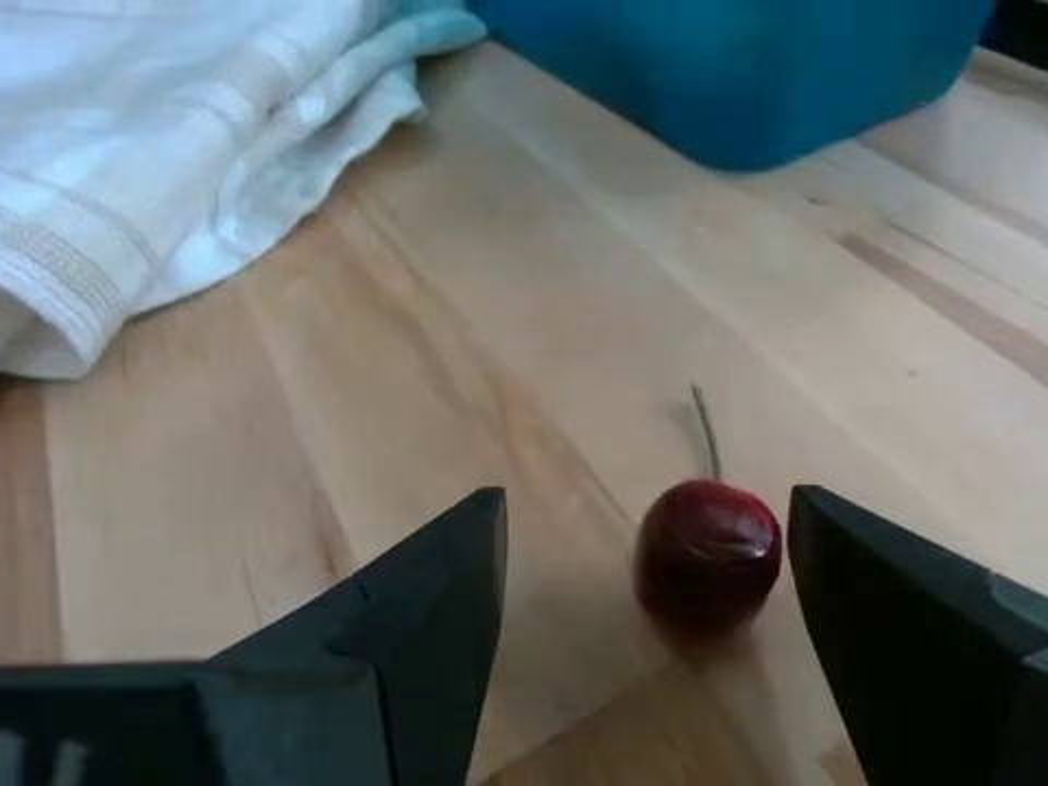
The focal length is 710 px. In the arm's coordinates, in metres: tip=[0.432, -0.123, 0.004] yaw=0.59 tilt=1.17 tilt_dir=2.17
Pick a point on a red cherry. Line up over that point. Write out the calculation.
Red cherry: pixel (710, 553)
Going straight down, the gripper lands at: (658, 512)
Offset right in the picture: about 0.006 m
Offset up in the picture: about -0.010 m
Picture right, in the arm's axes = (cos(yaw), sin(yaw)) = (cos(0.59), sin(0.59)) = (0.831, 0.556)
Picture up, in the arm's axes = (-sin(yaw), cos(yaw)) = (-0.556, 0.831)
Move = offset right * picture right + offset up * picture up = 0.006 * (0.831, 0.556) + (-0.010) * (-0.556, 0.831) = (0.011, -0.005) m
Target = tip + move = (0.432, -0.123) + (0.011, -0.005) = (0.443, -0.128) m
Length of the move = sqrt(0.011^2 + (-0.005)^2) = 0.012 m
Lined up to begin with (within 0.02 m)? 0.012 < 0.02, so yes
